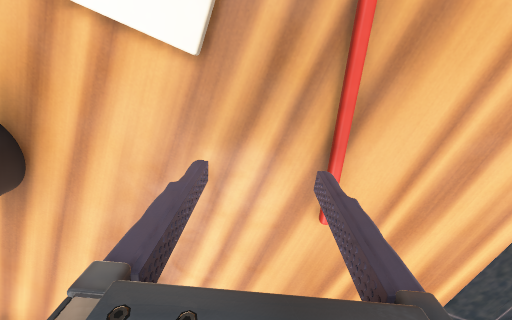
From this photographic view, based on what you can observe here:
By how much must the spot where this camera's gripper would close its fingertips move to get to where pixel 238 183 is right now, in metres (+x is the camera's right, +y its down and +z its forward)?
(-0.021, 0.010, 0.035)

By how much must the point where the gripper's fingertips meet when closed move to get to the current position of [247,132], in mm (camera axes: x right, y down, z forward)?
(-12, -35, 18)

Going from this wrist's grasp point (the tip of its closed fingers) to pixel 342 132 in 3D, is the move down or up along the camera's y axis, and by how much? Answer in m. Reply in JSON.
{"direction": "up", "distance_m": 0.033}

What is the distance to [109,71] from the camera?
171 millimetres

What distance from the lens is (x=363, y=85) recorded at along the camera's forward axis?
17.0 centimetres

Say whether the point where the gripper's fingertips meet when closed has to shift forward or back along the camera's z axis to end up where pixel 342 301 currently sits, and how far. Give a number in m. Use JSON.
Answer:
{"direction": "back", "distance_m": 0.111}

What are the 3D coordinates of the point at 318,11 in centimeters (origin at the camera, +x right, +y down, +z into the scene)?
(4.3, -10.3, 15.3)

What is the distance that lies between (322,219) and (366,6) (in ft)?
0.541

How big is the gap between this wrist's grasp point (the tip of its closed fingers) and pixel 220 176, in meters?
0.049

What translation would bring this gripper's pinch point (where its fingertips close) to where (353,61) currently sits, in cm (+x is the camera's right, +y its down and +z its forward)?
(6.3, -8.0, -1.3)

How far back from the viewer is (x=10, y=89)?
0.583ft

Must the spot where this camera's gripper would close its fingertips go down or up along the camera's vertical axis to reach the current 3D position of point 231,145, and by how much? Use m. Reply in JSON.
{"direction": "up", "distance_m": 0.024}

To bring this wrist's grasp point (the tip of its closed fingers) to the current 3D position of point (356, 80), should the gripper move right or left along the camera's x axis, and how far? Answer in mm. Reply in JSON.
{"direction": "right", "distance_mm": 67}

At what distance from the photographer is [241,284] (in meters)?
0.249

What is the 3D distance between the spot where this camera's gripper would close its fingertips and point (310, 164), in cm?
5.1

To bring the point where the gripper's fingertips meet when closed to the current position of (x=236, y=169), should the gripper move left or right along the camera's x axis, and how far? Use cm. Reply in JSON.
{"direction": "left", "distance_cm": 2.2}

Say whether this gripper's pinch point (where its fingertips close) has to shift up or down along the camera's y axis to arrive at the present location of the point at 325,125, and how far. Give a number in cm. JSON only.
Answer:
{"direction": "up", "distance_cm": 4.0}

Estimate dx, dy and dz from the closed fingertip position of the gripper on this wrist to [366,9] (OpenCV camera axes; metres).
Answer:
(0.067, -0.109, -0.025)
